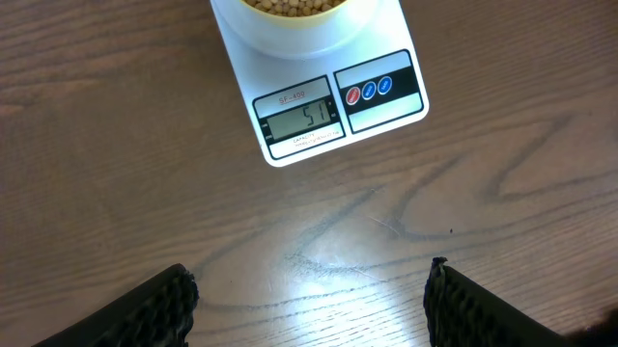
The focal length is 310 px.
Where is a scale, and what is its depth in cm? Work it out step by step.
Pixel: (241, 66)
Edges: (239, 86), (408, 30)
Span in pixels = √((408 − 239)² + (86 − 30)²) = 178 px
Physical span ≈ 15.0 cm
Distance = focal length × physical span ÷ span in pixels = 310 × 15.0 ÷ 178 = 26.1 cm
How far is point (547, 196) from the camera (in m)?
0.291
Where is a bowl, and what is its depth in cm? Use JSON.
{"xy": [289, 28], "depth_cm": 22.3}
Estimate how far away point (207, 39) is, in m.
0.285
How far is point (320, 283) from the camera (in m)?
0.292
